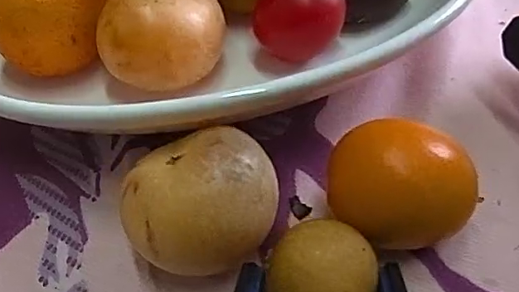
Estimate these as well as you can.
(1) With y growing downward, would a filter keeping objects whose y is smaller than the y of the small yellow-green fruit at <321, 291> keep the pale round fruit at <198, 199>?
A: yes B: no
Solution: A
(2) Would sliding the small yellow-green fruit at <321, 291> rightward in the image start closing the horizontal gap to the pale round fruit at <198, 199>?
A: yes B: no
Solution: B
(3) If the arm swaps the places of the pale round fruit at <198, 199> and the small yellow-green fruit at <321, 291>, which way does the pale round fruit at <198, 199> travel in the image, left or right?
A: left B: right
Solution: B
